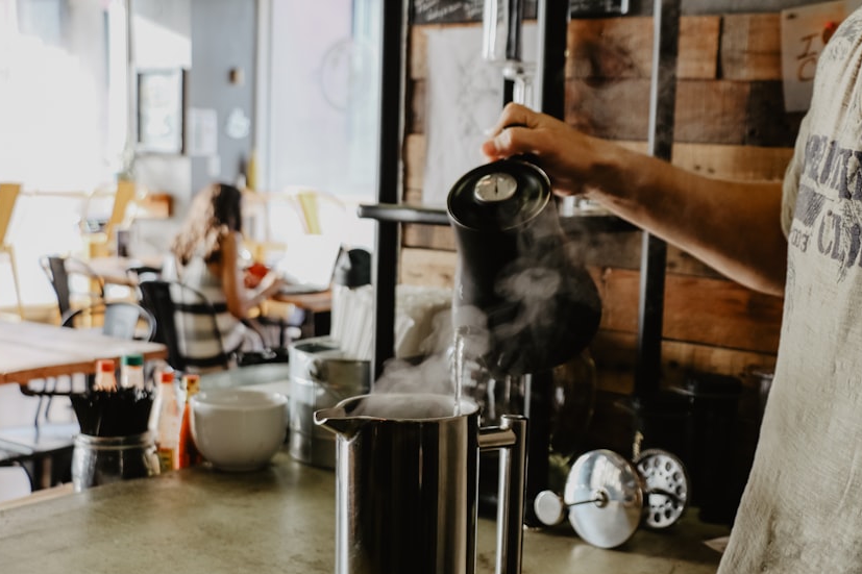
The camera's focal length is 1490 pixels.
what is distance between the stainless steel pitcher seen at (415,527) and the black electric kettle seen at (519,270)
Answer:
27.1 cm.
